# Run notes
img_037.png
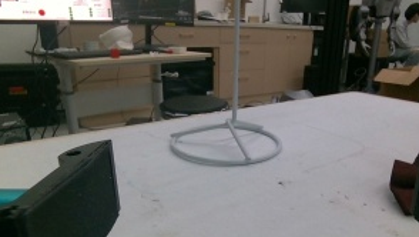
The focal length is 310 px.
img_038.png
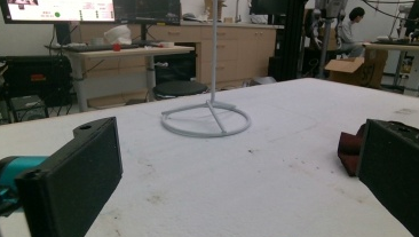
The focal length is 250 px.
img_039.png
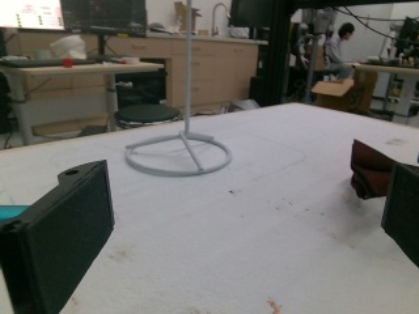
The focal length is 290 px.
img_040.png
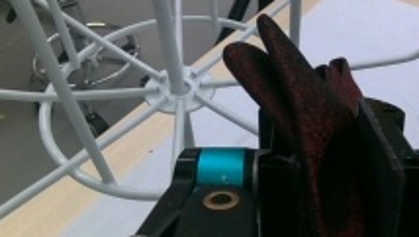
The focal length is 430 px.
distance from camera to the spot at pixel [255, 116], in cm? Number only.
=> 44
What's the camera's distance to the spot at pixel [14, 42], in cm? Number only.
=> 175
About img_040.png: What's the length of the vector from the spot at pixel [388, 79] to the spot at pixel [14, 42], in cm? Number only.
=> 160
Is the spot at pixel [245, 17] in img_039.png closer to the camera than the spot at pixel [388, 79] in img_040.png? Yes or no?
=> no
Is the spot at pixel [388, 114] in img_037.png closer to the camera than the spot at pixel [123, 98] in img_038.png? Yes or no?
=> yes
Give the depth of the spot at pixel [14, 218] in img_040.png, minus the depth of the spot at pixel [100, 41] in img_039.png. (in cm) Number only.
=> -147
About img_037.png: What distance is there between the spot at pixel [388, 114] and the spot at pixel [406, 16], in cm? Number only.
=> 377
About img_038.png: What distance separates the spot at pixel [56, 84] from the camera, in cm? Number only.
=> 240
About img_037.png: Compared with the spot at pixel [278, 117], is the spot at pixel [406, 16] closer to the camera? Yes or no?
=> no
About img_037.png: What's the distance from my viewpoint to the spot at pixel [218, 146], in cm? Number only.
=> 38
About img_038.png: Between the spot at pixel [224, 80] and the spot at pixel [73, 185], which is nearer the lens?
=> spot at pixel [73, 185]
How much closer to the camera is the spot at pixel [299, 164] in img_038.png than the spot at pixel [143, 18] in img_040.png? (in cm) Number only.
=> 155
